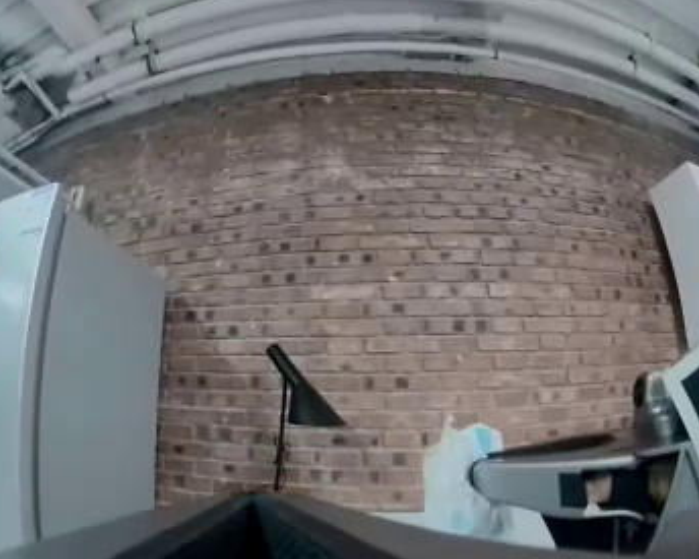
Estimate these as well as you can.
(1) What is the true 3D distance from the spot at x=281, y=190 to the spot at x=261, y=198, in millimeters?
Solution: 83
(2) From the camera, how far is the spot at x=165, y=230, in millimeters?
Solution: 1078
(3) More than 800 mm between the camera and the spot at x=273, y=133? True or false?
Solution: True
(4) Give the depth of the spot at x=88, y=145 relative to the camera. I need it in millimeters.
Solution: 1250
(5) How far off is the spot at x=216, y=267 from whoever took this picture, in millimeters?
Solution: 1037
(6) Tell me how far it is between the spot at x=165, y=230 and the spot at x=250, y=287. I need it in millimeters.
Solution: 450
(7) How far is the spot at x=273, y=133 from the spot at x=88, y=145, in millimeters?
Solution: 1046
